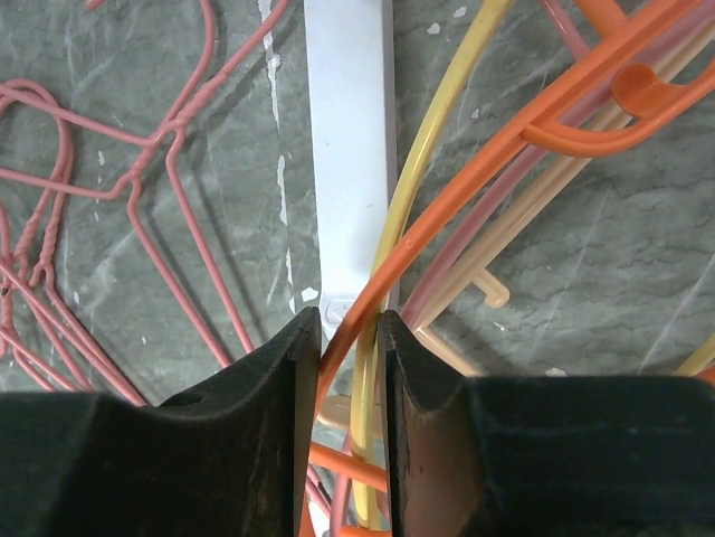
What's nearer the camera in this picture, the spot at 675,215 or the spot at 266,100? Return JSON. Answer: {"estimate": "spot at 675,215"}
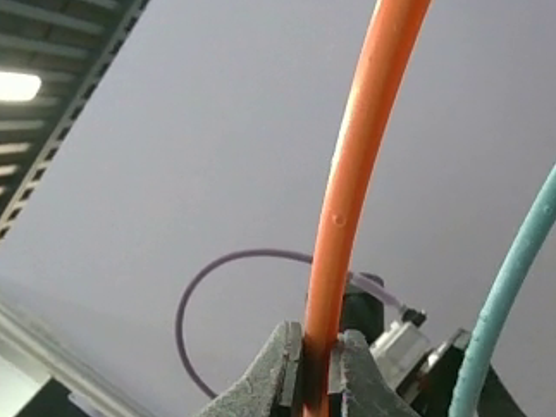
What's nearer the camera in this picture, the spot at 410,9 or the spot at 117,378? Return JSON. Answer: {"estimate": "spot at 410,9"}
